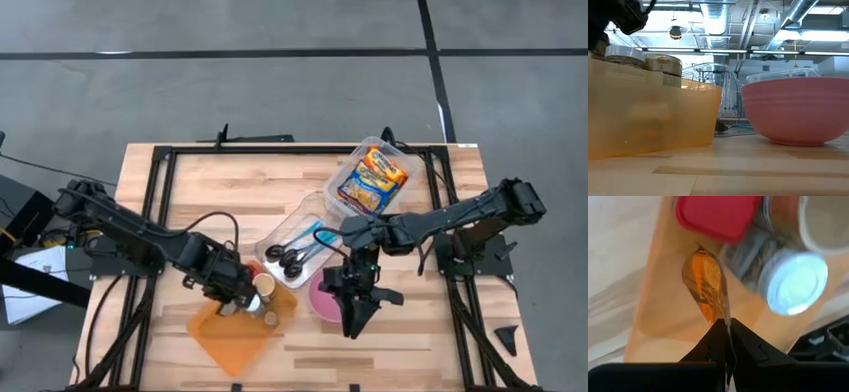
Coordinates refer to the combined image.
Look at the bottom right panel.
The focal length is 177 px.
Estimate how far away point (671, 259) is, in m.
0.197
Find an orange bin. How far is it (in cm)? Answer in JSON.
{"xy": [659, 307], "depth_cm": 22.3}
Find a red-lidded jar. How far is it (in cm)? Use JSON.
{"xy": [716, 215], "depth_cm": 10.7}
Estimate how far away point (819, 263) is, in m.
0.110
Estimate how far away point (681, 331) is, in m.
0.251
